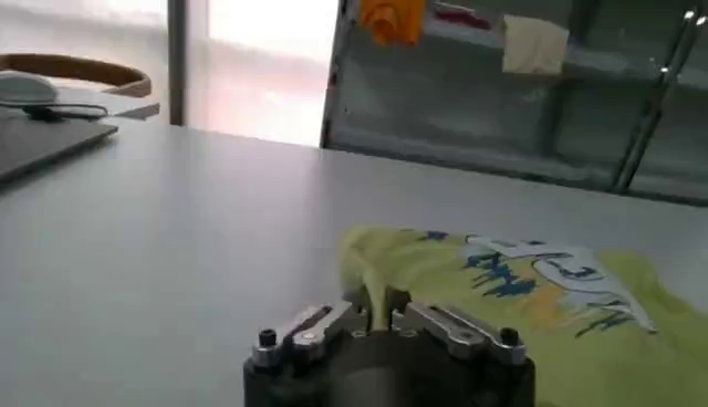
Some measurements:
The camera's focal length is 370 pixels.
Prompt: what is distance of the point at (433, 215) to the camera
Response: 42.0 cm

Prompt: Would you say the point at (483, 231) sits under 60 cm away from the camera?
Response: Yes

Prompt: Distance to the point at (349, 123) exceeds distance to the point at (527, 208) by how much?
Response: 78.0 cm

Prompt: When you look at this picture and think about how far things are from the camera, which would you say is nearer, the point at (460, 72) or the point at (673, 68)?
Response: The point at (673, 68)

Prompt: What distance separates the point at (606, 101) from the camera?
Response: 145.5 cm

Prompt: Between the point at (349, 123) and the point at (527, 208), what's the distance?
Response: 87.5 cm

